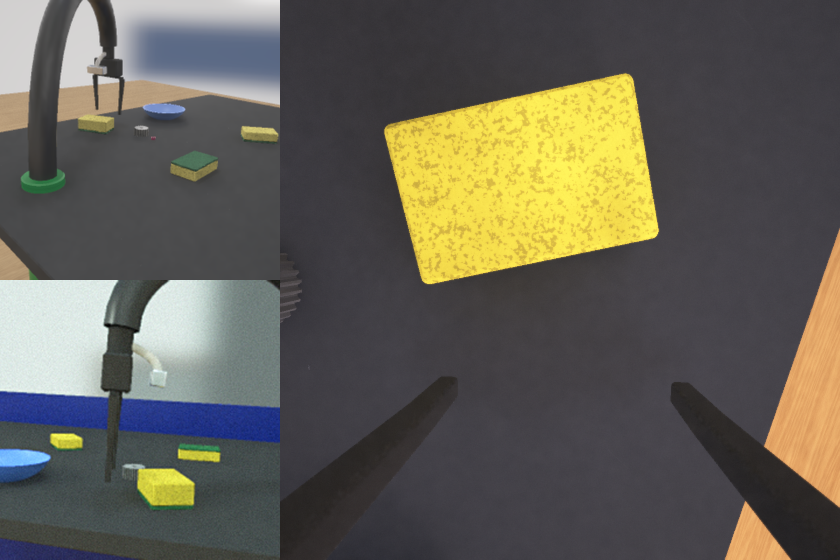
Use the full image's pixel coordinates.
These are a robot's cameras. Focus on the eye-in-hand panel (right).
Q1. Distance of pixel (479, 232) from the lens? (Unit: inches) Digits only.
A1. 5.4

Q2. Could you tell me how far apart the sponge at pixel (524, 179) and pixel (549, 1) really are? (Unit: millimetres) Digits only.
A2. 101

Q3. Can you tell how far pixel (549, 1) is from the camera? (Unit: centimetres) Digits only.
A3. 16.5

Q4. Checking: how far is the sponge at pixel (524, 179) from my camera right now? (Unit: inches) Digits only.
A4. 5.3

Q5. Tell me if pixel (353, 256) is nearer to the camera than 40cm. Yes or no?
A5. yes

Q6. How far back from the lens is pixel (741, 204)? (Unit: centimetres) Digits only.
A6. 17.7

